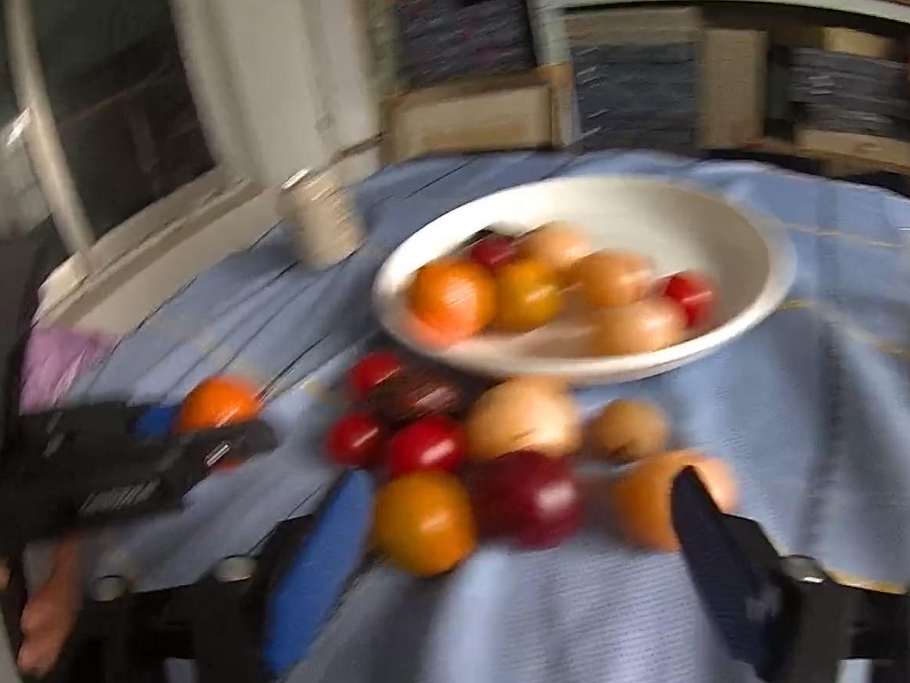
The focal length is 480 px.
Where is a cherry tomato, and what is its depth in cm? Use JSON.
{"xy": [431, 444], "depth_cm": 19.4}
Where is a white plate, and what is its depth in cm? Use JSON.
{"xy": [681, 226], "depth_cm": 34.4}
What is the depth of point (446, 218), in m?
0.37
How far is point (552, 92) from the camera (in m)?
1.23
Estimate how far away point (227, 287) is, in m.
0.45
